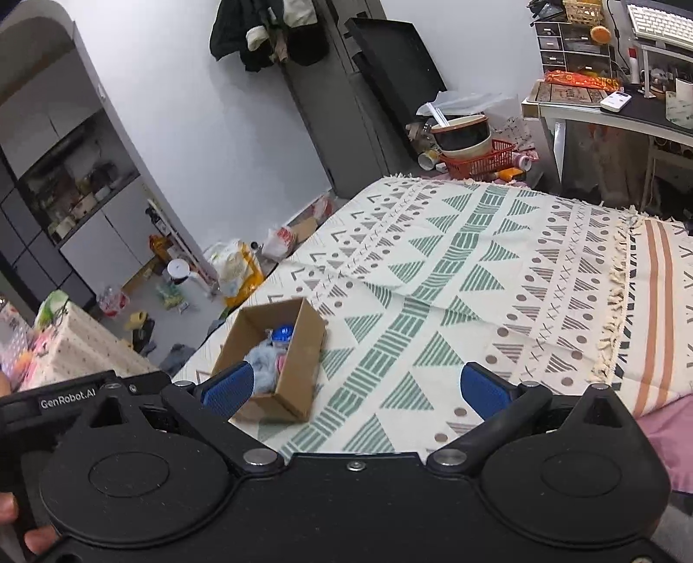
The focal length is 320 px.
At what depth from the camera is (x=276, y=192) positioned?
1723mm

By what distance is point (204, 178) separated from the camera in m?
1.408

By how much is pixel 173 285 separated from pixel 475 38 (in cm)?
199.7

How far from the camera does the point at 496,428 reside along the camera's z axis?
65 mm

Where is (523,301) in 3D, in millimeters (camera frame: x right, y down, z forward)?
(275, 26, 482)

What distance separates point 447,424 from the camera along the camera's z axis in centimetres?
38.9

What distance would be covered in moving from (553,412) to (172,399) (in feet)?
0.348

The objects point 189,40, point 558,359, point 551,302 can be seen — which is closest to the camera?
point 558,359

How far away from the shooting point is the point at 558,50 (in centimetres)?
58.2

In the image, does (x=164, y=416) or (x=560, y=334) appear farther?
(x=560, y=334)

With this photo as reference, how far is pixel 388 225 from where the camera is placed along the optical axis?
76.8 centimetres

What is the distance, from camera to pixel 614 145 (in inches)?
25.23

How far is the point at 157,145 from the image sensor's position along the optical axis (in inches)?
46.54

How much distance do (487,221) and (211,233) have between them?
4.385ft

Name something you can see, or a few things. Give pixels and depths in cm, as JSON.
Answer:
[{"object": "cluttered desk", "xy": [607, 108], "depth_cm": 41.9}, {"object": "plush", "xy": [265, 362], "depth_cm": 46.6}]

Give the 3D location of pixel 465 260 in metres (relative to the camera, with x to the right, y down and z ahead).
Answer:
(0.210, -0.048, 0.595)

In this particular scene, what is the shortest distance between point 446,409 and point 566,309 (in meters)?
0.254

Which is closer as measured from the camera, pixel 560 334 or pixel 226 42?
pixel 560 334
